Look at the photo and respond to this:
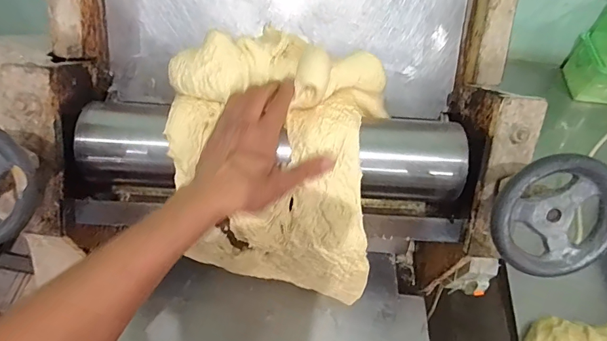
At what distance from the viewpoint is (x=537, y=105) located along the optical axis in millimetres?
448

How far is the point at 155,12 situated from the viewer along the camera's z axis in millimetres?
570

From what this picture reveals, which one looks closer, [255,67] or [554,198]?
[554,198]

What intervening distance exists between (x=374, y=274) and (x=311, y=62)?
42.7 centimetres

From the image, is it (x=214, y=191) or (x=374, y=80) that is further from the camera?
(x=374, y=80)

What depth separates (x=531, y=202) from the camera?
37.7 cm

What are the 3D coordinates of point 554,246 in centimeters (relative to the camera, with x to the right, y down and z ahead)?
(25.0, 7.6, 39.4)

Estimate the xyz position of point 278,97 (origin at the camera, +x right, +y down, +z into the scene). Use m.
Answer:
(-0.030, -0.087, 0.468)

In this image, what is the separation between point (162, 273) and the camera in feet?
1.200

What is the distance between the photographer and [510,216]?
373mm

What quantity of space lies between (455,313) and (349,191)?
58.9 cm

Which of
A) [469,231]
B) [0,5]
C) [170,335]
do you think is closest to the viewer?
[469,231]

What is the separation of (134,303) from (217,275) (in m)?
0.397

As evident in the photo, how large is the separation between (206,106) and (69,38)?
19.8 centimetres

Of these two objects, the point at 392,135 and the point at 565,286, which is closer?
the point at 392,135

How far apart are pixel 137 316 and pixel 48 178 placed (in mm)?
329

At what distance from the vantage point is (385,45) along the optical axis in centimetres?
59.2

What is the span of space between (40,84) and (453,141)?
491mm

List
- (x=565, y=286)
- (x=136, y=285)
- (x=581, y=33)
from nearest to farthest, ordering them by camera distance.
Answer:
1. (x=136, y=285)
2. (x=565, y=286)
3. (x=581, y=33)

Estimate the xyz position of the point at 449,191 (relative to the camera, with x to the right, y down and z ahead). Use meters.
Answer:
(0.191, 0.027, 0.517)

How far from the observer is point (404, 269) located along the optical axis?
0.747m

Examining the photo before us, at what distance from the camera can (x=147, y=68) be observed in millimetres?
594

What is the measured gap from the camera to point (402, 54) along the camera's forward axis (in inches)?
23.44
